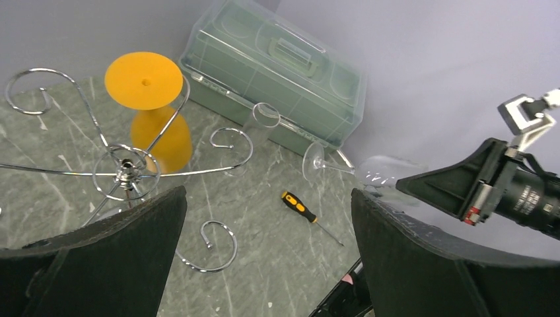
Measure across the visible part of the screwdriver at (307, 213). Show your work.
Actual size ≈ 20.3 cm
Edges: (282, 193), (343, 243)
Size in the image = sqrt((343 - 282)^2 + (243 - 193)^2) = 79 px
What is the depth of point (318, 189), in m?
0.759
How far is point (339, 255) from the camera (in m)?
0.695
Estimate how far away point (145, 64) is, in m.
0.306
